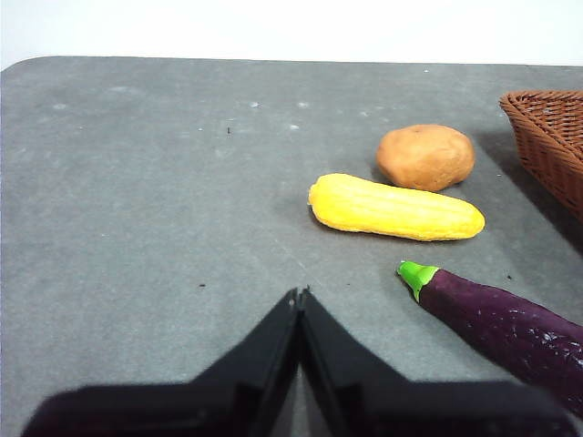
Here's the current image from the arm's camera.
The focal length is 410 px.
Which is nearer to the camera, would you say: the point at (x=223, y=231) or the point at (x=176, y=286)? the point at (x=176, y=286)
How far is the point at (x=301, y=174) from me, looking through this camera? approx. 40.3 cm
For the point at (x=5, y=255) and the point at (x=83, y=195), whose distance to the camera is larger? the point at (x=83, y=195)
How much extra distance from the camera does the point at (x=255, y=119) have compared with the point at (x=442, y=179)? approx. 13.4 cm
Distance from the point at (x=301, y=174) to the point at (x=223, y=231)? approx. 11.2 cm
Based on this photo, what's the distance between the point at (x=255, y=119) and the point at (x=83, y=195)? approx. 21.9 cm
